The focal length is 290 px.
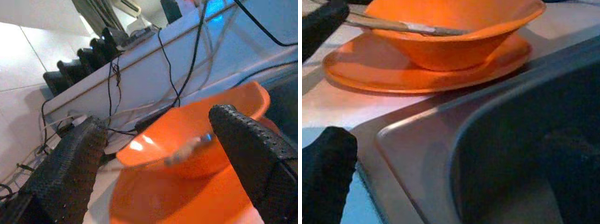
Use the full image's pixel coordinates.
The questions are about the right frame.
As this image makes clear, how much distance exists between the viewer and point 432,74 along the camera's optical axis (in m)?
0.30

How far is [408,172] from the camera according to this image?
19.9 centimetres

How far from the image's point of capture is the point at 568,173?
0.09 m

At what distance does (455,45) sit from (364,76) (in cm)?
11.8

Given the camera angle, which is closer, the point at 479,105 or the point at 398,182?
the point at 398,182

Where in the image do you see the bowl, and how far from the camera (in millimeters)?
[455, 15], 365 millimeters

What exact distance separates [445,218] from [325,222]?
10.6cm

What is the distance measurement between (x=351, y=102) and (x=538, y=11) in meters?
0.19

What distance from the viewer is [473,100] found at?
269 mm

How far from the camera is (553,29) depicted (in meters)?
0.40

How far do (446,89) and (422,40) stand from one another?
5.4 centimetres

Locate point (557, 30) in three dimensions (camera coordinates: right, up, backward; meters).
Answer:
(0.143, 0.110, -0.396)

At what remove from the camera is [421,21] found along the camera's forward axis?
0.36 meters

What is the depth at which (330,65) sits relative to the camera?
1.033ft

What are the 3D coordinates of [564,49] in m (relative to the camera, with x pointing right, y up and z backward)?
(0.134, 0.073, -0.346)

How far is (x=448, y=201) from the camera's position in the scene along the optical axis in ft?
0.60

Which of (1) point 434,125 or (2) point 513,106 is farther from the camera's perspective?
(2) point 513,106

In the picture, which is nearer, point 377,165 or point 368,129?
point 377,165
